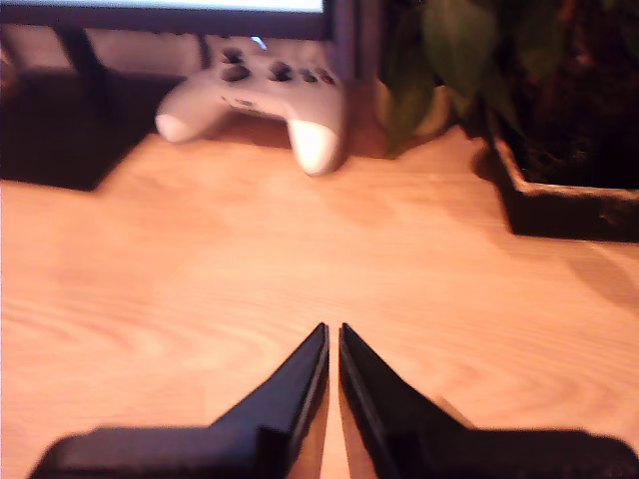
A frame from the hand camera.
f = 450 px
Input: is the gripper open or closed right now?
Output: almost fully closed
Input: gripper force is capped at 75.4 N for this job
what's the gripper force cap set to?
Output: the gripper force cap is 75.4 N.
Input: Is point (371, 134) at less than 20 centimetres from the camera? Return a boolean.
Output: false
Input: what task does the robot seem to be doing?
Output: not clear, the gripper isn't holding anything
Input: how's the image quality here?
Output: it's pretty soft and blurry, with a warm orange tint and a bright glare on the table.
